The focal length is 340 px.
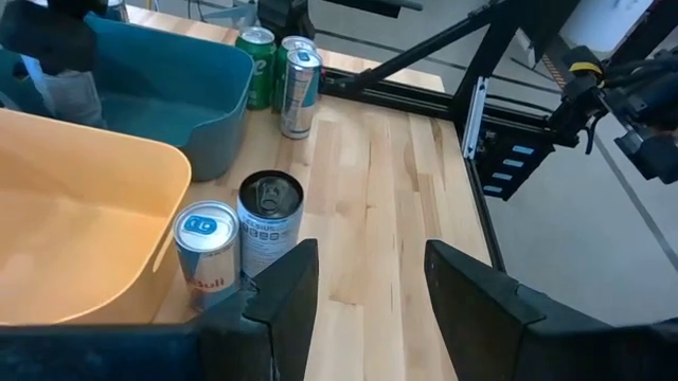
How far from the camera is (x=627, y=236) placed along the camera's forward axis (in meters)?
1.91

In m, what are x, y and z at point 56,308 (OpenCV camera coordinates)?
(-0.278, 0.112, 0.330)

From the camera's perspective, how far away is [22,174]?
382 millimetres

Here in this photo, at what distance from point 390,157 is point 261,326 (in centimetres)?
55.3

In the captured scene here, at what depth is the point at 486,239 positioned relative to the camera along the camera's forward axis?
516 millimetres

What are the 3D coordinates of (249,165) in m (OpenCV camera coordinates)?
(-0.138, -0.042, 0.513)

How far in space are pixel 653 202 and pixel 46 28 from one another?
2926 millimetres

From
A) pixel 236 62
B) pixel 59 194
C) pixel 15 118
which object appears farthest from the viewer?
pixel 236 62

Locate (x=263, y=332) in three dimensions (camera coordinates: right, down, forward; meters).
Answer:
(-0.013, 0.023, 0.056)

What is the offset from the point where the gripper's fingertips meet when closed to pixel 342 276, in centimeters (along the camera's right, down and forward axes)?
(-0.9, 8.3, 31.5)

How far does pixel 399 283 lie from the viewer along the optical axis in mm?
436

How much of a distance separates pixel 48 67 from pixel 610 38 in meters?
4.62

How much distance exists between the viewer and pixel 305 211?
48.0cm

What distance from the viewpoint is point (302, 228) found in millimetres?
460

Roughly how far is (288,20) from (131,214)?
0.38 metres

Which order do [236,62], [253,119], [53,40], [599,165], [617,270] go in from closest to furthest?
1. [53,40]
2. [236,62]
3. [253,119]
4. [617,270]
5. [599,165]

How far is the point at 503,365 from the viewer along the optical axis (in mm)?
64

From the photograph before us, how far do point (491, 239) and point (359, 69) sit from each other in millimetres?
460

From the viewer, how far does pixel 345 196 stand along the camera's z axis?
1.689ft

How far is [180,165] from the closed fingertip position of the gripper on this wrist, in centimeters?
29.6

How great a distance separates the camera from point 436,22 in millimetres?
3405

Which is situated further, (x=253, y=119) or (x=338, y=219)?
(x=253, y=119)

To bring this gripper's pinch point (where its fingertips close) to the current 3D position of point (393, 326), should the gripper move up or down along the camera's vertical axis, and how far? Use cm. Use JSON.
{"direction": "down", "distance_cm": 13.5}

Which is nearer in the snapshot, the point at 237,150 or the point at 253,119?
the point at 237,150

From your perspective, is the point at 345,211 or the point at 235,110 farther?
the point at 345,211

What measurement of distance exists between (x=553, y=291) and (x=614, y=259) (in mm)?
512

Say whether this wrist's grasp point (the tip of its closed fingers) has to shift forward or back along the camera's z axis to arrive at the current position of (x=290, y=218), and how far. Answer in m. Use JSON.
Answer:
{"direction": "forward", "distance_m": 0.174}
